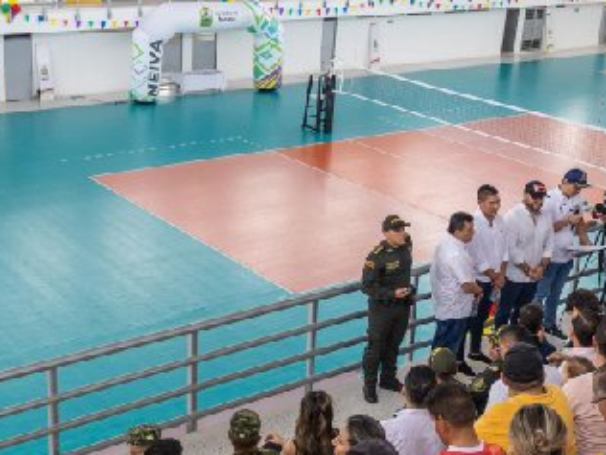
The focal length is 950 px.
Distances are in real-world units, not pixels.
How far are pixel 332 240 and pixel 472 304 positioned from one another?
6488 mm

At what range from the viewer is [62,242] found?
48.2 ft

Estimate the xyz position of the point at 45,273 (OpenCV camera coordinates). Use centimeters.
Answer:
(-371, 66, 1349)

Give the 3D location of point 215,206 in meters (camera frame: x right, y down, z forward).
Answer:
(-1.56, -0.38, 16.90)

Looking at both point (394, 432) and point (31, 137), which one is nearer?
point (394, 432)

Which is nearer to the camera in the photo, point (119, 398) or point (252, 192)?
point (119, 398)

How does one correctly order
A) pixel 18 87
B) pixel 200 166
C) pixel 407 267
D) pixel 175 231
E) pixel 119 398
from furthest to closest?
pixel 18 87 > pixel 200 166 > pixel 175 231 > pixel 119 398 > pixel 407 267

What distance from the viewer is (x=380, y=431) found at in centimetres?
491

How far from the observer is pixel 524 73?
31.5 m

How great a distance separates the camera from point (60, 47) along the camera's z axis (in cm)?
2440

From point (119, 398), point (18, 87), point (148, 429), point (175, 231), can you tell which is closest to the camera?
point (148, 429)

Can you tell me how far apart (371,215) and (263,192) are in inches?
88.0

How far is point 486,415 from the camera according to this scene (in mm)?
5617

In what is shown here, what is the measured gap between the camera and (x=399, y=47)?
3211 cm

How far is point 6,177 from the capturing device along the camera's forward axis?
1780 cm

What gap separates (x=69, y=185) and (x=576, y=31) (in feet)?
83.3

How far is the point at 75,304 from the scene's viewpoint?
1254 cm

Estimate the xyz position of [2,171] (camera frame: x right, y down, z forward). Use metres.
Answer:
(-5.82, -1.08, 18.15)

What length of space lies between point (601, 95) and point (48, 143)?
53.3 ft

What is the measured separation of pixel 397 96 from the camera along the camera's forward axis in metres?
27.3

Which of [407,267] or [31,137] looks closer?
[407,267]

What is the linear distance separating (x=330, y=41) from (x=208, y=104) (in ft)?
21.9

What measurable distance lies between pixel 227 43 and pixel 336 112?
481 centimetres
